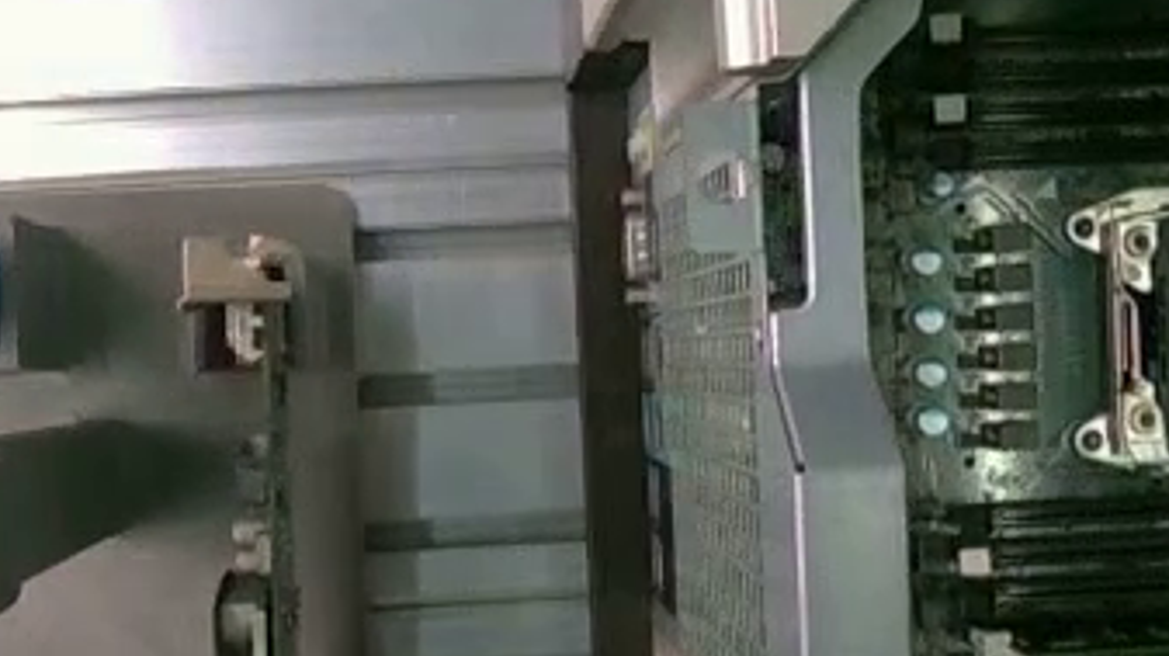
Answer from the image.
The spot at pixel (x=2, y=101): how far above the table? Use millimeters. Its height is 0 mm.
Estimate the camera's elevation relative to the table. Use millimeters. It's 374 mm up.
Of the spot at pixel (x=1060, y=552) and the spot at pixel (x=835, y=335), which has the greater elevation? It's the spot at pixel (x=835, y=335).
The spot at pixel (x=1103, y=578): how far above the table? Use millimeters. It's 19 mm up.
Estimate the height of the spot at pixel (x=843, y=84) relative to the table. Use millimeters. It's 153 mm up.
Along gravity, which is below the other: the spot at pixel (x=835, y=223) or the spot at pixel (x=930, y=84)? It's the spot at pixel (x=930, y=84).
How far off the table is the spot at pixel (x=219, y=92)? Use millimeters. Its height is 0 mm.
